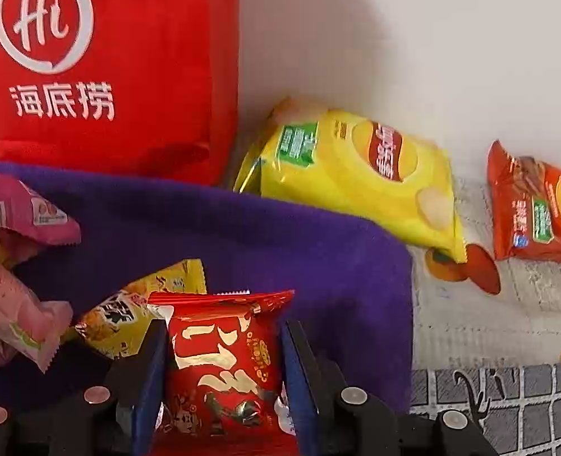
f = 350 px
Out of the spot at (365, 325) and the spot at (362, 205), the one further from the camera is the spot at (362, 205).
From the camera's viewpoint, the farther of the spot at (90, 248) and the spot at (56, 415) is the spot at (90, 248).
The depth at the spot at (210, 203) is 223 mm.
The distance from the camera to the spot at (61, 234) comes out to 202 mm.
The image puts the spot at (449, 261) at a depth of 266 mm.
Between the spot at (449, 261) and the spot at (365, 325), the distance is 126 mm.
